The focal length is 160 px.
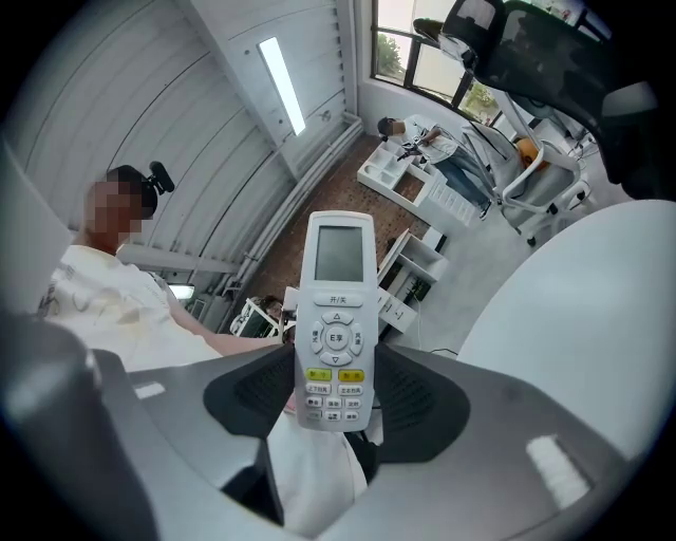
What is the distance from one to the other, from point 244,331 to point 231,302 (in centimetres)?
94.8

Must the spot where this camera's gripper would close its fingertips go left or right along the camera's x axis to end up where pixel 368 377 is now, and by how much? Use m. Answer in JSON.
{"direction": "right", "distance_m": 0.026}

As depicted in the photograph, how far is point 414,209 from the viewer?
8.298ft

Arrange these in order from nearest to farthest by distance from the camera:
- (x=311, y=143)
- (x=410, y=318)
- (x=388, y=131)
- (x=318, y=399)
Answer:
(x=318, y=399), (x=388, y=131), (x=410, y=318), (x=311, y=143)

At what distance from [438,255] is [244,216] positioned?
299.0 cm

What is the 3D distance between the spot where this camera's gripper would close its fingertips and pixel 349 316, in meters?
0.030

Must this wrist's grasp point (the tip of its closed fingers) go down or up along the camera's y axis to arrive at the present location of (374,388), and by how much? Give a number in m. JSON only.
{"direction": "down", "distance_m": 0.024}

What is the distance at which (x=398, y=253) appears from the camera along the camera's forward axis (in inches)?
82.02

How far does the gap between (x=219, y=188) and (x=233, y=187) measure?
21.9 cm

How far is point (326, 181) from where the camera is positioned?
2.871 m

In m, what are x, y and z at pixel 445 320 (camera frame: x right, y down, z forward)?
(1.073, 0.524, 1.365)

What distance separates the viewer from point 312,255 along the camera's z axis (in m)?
0.103

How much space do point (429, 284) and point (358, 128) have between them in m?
3.374

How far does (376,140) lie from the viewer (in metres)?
2.869

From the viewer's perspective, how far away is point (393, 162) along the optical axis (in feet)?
8.437

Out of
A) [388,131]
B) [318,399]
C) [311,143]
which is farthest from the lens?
[311,143]

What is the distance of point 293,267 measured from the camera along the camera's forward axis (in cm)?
276.6

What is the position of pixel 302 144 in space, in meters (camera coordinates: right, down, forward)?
(-0.602, -2.143, 2.306)

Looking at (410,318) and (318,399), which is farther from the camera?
(410,318)

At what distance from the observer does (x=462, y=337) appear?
1.026 meters

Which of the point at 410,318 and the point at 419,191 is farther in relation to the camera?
the point at 419,191

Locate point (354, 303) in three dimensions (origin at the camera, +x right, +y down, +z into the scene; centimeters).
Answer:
(1.0, 2.2, 9.6)

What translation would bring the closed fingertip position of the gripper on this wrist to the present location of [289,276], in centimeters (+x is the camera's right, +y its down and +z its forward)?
(-83.9, 9.2, 264.9)

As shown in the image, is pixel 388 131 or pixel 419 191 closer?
pixel 388 131

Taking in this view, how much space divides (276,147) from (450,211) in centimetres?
269.0

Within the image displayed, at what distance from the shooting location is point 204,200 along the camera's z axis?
1514 millimetres

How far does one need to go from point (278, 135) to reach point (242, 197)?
99.8cm
